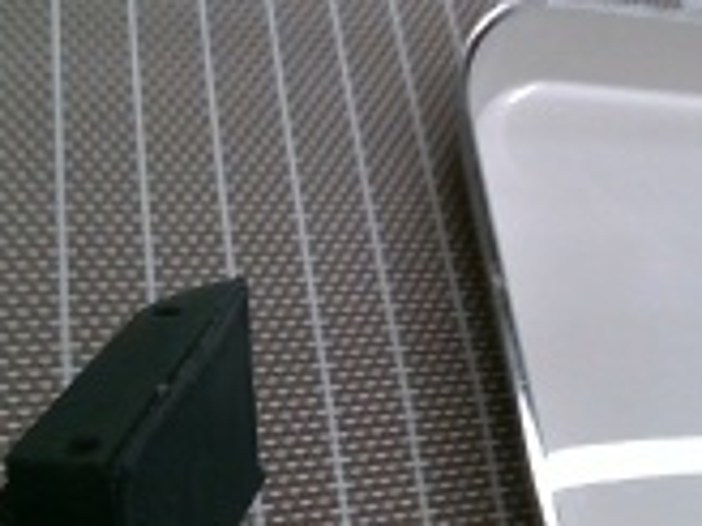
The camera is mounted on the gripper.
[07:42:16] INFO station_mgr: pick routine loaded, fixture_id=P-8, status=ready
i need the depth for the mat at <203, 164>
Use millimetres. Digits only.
162
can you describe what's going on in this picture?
it's a slightly blurry close-up of a woven brownish-grey surface with thin pale stripes running along it. a white tray-like thing with a shiny rim is partly in view on the right, and a dark piece that's probably part of the gripper pokes in at the lower left.
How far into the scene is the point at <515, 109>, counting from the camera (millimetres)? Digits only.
186
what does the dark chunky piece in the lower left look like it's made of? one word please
plastic
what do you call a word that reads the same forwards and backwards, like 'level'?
a word like that is called a palindrome.
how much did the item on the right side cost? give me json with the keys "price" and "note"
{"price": null, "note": "can't tell the price from a photo"}
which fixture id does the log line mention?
the fixture id in the log is P-8.
